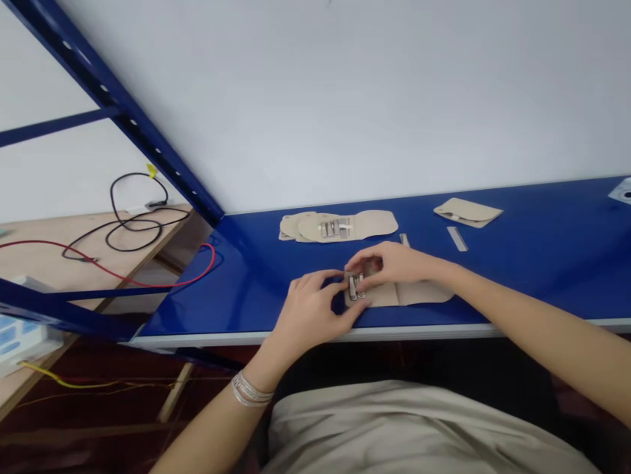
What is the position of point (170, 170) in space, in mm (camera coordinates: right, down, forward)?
(-293, -178, 532)

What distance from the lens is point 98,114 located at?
0.426 metres

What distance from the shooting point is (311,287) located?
0.990 feet

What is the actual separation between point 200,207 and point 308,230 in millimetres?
293

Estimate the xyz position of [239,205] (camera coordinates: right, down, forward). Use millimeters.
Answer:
(-189, -103, 633)

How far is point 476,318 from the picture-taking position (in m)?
0.281

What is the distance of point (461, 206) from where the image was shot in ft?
1.465

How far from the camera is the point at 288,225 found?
50.3 centimetres

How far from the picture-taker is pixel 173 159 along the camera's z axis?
1.705 feet

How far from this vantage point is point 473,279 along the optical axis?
0.848 feet

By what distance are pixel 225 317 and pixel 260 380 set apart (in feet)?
1.108

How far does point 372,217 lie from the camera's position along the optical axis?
1.589 feet

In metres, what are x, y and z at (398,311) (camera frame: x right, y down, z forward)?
(0.112, 0.134, 0.304)

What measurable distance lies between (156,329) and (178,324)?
36 mm

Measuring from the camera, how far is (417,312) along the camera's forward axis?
0.981ft
